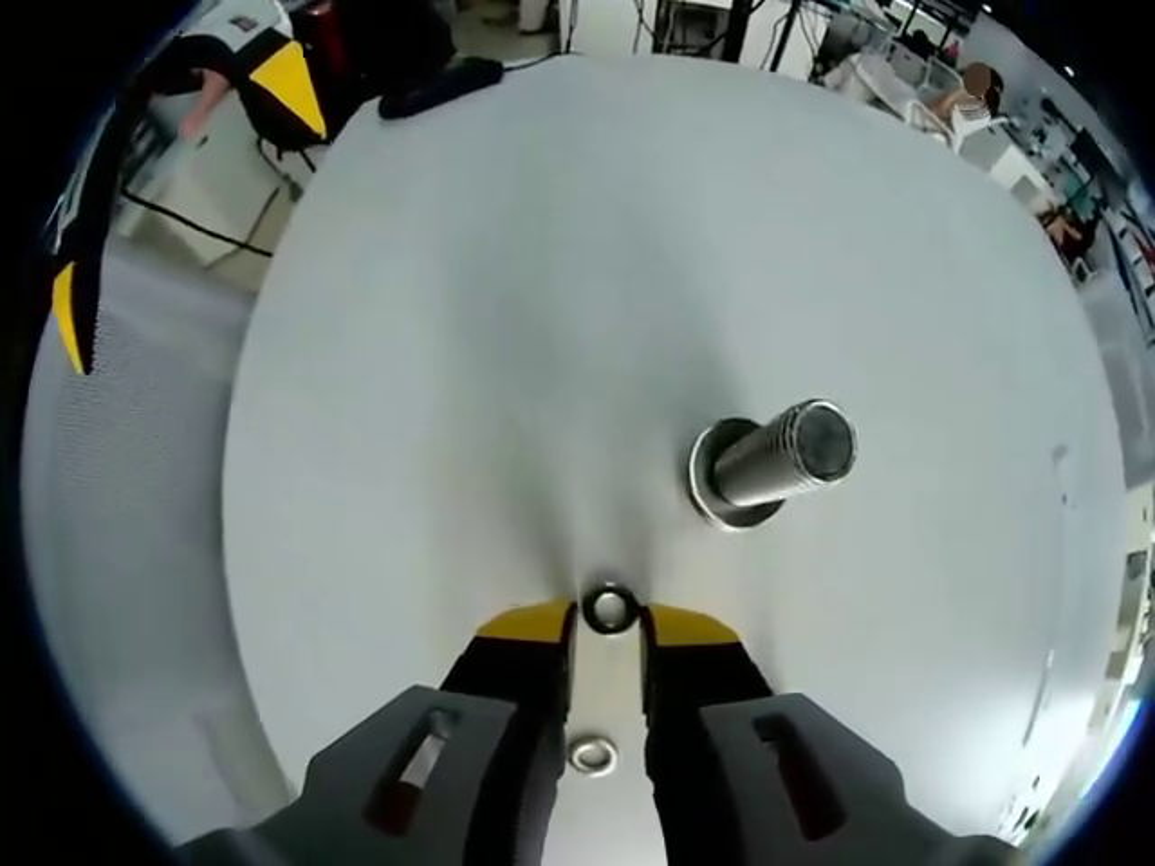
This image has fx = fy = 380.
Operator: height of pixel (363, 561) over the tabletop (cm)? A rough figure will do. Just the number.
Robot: 0
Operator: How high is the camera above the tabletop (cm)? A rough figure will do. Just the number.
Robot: 13
